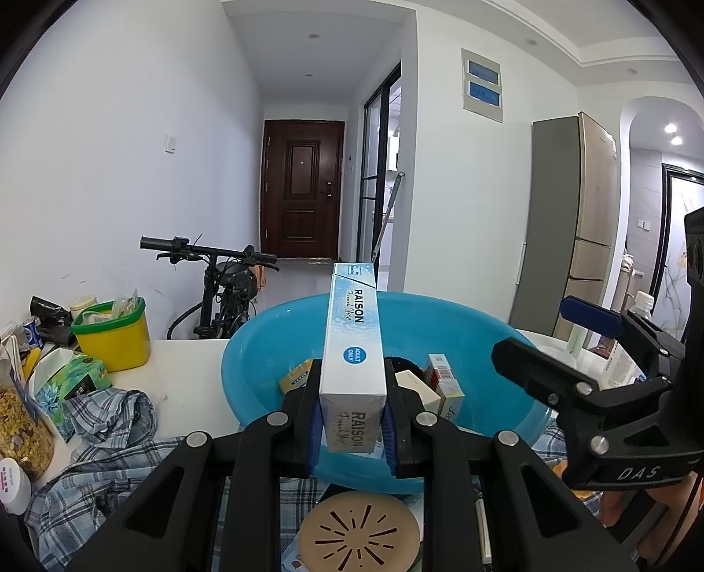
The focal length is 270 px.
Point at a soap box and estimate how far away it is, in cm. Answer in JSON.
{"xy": [353, 378], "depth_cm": 9.1}
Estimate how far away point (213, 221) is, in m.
1.742
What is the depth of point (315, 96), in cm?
299.9
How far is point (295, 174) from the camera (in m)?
3.697
